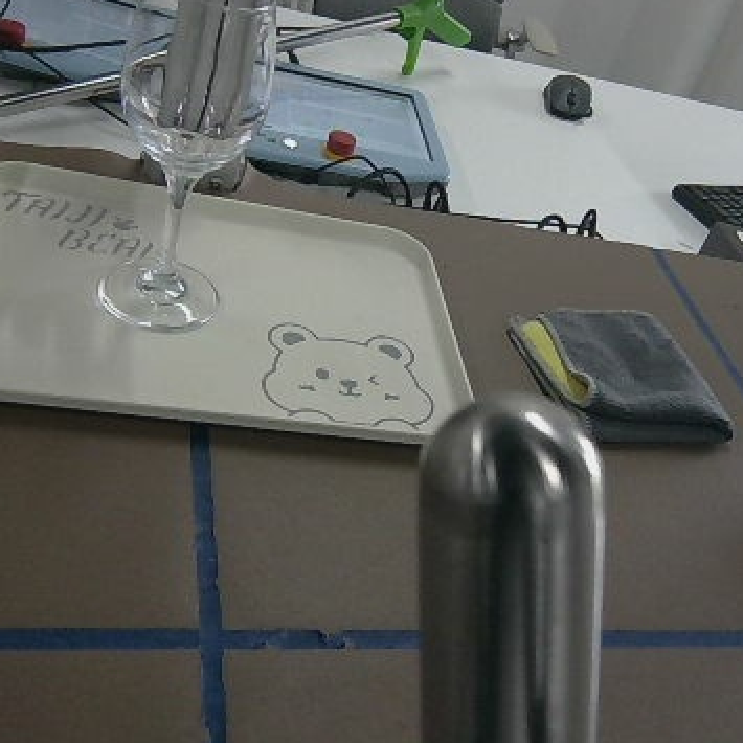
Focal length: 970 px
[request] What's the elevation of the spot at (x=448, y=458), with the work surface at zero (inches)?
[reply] 11.5
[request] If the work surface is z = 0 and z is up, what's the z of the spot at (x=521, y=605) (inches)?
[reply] 11.3
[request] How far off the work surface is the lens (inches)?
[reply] 14.2
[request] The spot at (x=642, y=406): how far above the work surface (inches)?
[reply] 0.8
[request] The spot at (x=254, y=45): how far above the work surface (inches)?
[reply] 7.0
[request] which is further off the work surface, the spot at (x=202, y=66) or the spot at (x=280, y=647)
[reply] spot at (x=202, y=66)
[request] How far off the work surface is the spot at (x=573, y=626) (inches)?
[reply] 11.2
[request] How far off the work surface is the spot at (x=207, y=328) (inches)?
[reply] 0.0
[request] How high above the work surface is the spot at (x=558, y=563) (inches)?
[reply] 11.5
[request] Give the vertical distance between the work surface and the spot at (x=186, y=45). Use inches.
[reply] 6.6
